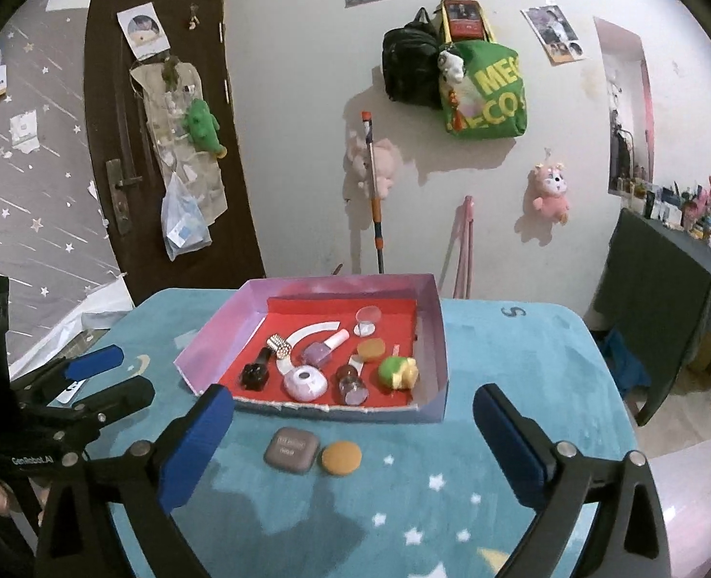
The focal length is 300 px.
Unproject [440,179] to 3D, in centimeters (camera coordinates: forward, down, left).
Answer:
(114.3, -45.9, -35.4)

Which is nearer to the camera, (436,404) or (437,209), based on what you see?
(436,404)

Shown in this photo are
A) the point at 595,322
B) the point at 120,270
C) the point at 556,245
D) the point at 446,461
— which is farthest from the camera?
the point at 595,322

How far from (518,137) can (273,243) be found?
4.223 ft

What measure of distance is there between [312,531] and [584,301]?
1.58 meters

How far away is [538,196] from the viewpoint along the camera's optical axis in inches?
40.48

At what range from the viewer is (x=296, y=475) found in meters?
0.24

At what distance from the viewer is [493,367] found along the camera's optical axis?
1.118 feet

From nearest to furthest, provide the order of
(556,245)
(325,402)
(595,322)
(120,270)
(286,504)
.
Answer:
(286,504)
(325,402)
(120,270)
(556,245)
(595,322)

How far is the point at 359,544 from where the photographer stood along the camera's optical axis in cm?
17.7

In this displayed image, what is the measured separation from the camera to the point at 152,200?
0.85m

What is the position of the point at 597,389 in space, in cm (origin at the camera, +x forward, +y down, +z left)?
(26.6, 12.3, -31.0)

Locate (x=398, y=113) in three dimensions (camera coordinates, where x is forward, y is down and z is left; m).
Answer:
(1.046, -0.720, -0.178)

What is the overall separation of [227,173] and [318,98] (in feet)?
1.79

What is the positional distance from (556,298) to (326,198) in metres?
1.23

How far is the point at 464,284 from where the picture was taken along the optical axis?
1312mm

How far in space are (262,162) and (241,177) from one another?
136 millimetres

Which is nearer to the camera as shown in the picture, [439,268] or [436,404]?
[436,404]

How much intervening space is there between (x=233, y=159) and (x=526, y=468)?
4.998ft

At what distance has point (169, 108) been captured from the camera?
0.80m

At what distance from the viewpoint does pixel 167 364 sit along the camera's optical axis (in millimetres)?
410

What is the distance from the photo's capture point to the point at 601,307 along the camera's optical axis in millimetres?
1152

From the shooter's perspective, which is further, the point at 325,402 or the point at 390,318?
the point at 390,318
